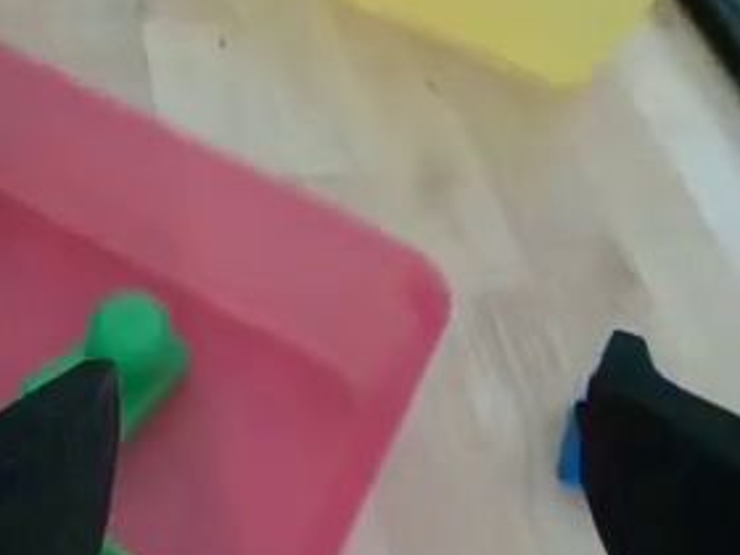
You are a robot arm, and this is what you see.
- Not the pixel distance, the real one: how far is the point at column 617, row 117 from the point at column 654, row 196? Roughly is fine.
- 5 cm
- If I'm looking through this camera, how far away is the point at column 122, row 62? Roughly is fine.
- 37 cm
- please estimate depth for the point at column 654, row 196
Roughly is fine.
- 40 cm
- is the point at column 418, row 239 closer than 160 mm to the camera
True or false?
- False
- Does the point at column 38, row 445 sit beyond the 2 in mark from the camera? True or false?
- True
